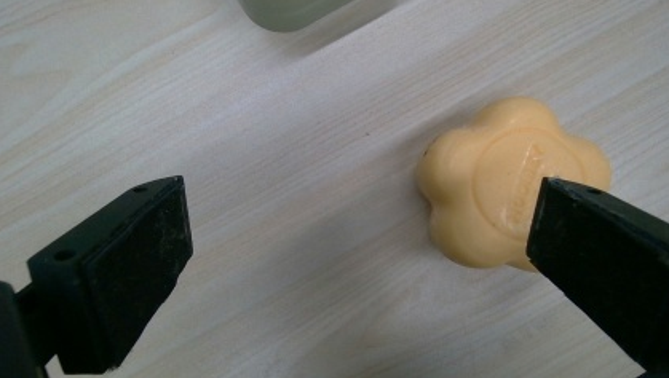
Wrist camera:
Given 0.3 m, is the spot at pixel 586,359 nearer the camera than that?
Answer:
yes
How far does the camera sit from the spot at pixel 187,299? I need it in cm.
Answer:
about 14.6 cm
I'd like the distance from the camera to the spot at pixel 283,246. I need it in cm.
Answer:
about 14.8 cm
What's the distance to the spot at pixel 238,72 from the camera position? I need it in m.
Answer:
about 0.154 m
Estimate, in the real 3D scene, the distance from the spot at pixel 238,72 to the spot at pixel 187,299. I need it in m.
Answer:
about 0.101 m
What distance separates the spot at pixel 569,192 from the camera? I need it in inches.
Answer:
about 3.1 in
